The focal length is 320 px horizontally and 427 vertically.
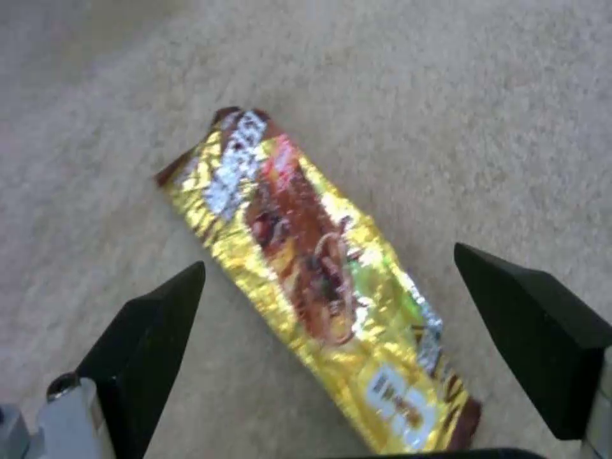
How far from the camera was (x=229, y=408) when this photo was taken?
6.66 inches

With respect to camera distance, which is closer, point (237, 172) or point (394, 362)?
point (394, 362)

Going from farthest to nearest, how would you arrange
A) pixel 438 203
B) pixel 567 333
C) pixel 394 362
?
pixel 438 203 → pixel 394 362 → pixel 567 333

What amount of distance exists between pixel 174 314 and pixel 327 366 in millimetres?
87

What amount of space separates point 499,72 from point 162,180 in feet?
0.800

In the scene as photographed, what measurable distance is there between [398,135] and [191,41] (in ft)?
0.555

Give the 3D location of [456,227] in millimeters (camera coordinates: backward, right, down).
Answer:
(-193, 93, 1)

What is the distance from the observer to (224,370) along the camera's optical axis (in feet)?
0.575

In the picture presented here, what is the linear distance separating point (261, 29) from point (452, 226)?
18.0 cm

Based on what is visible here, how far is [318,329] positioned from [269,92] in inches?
5.28

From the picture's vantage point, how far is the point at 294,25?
24.7cm

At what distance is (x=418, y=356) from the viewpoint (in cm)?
15.9

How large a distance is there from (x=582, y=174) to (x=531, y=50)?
79 millimetres

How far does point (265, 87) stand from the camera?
0.231 metres

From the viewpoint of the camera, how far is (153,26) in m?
0.254

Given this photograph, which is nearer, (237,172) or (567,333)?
(567,333)

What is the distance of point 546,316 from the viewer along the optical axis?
0.264 ft

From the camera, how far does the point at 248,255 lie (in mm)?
183

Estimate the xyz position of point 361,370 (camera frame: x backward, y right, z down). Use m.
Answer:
(-0.157, 0.028, 0.054)

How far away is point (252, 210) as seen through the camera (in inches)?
7.52

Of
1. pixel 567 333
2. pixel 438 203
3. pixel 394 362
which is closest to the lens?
pixel 567 333

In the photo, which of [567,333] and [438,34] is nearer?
[567,333]

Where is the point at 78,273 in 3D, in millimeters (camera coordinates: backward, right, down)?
(-196, -143, 22)
